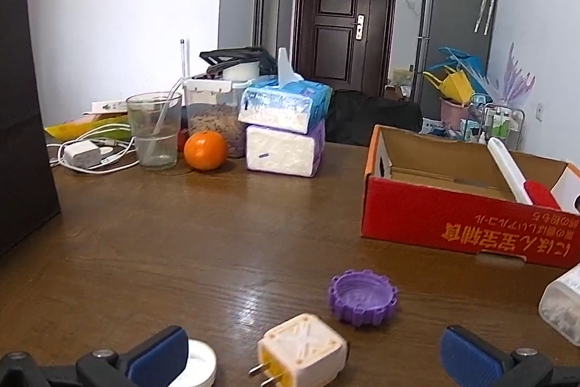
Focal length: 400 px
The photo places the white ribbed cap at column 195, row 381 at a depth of 0.228 m.
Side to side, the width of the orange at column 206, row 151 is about 0.064 m.
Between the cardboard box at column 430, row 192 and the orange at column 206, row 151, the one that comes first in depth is the cardboard box.
